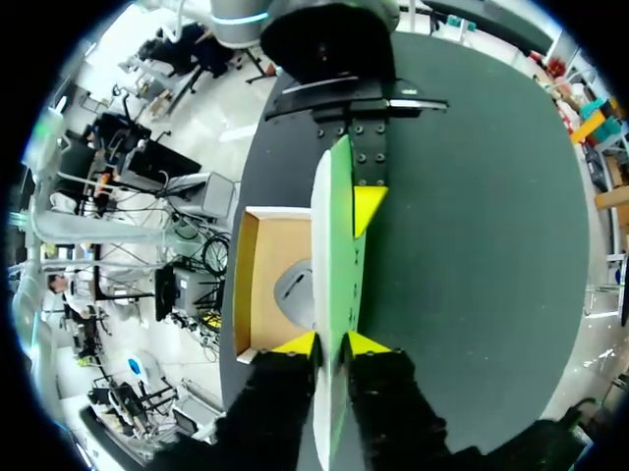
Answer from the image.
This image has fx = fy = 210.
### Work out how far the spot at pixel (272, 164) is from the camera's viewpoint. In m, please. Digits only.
0.289

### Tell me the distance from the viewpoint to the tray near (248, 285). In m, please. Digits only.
0.266

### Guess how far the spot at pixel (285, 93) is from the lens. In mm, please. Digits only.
117

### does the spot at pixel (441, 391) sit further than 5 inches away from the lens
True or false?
true

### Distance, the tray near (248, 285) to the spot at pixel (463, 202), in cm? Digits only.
31.3

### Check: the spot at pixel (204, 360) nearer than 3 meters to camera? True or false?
true

